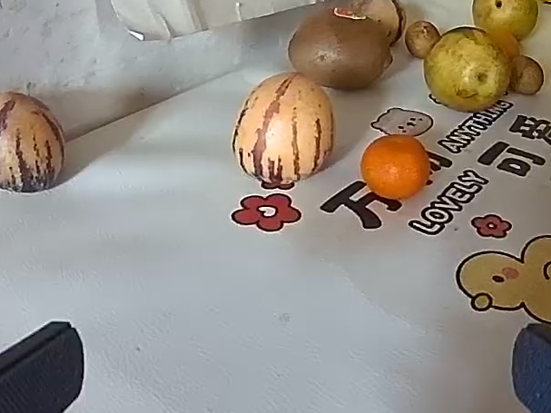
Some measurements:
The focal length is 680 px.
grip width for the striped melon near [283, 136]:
47 millimeters
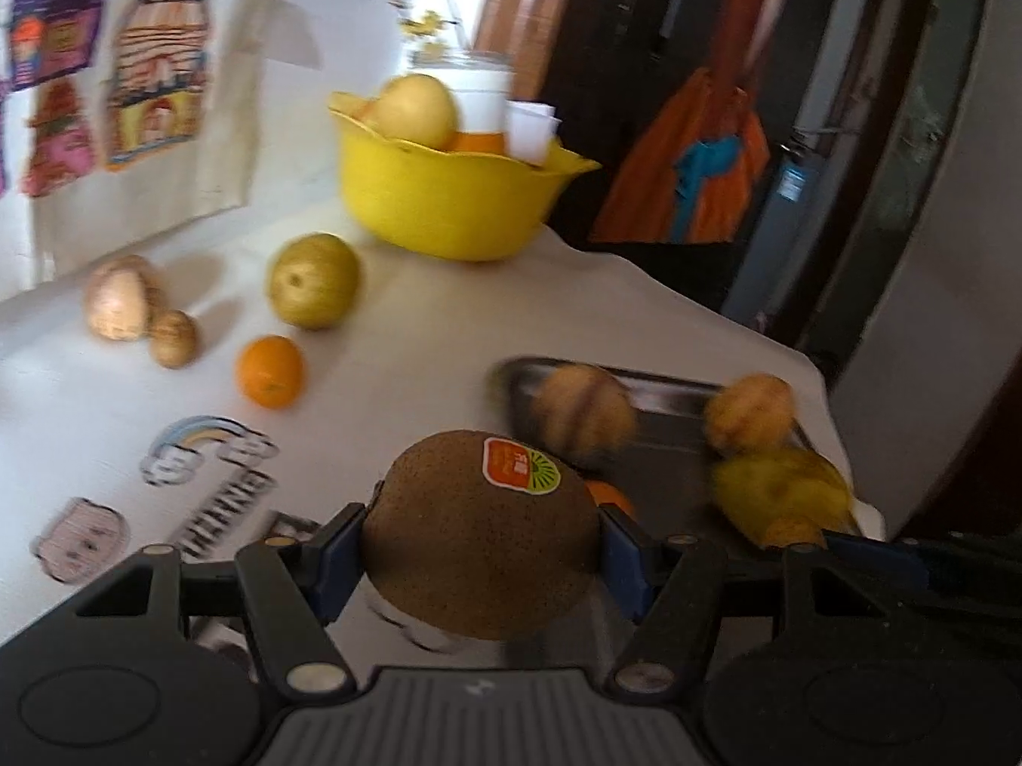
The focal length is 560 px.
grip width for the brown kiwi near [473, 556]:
56 millimeters
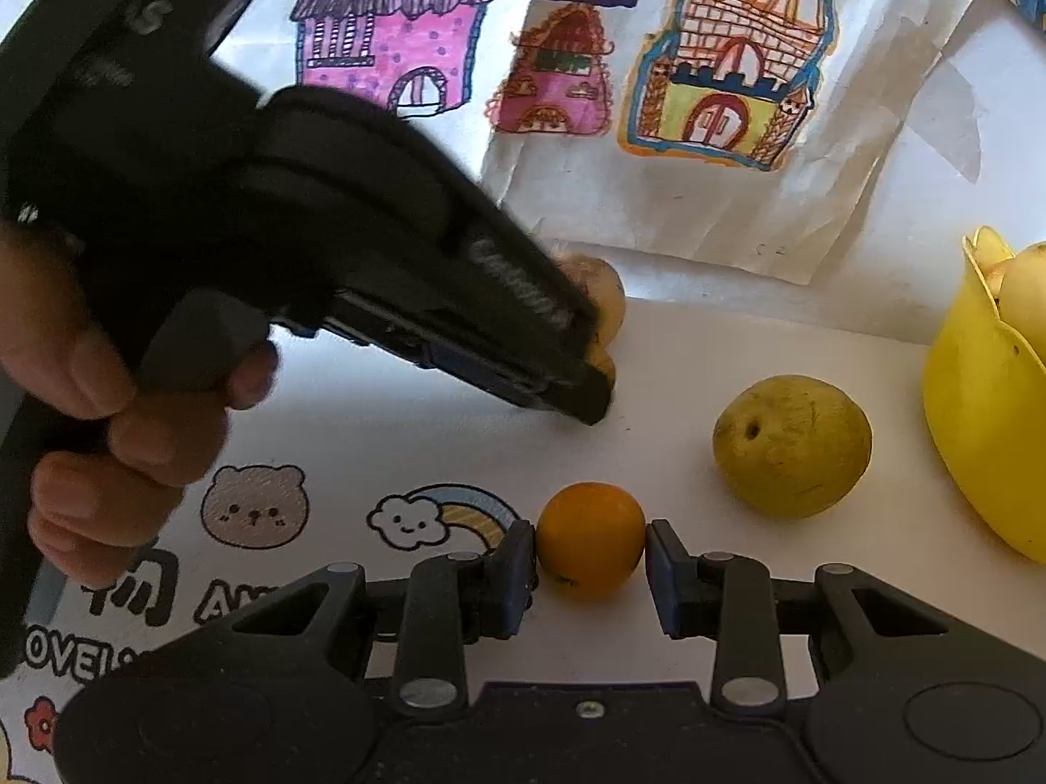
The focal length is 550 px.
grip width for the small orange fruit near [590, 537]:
29 millimeters
